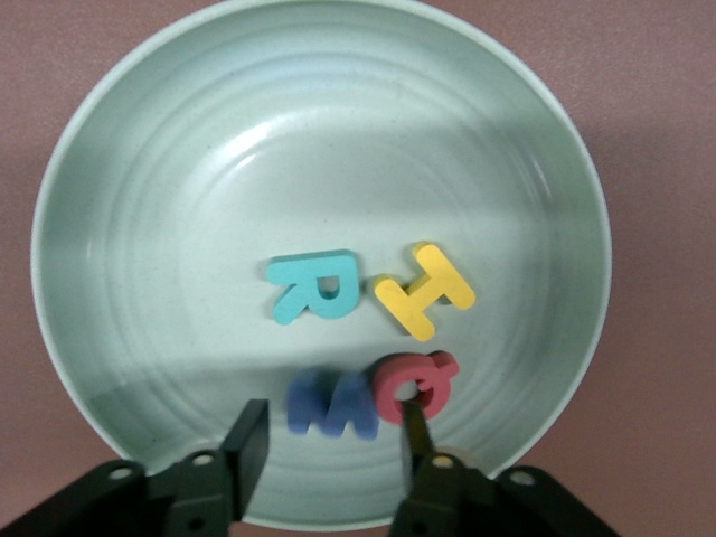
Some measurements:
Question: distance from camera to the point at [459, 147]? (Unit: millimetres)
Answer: About 158 mm

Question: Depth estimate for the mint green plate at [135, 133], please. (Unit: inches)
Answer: About 5.6 in

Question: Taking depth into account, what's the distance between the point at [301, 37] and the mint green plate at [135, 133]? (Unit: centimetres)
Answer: About 6.3 cm

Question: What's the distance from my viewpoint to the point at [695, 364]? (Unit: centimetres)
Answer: About 20.4 cm

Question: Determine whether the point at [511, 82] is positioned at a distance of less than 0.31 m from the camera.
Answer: Yes

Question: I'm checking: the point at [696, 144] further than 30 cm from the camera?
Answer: No

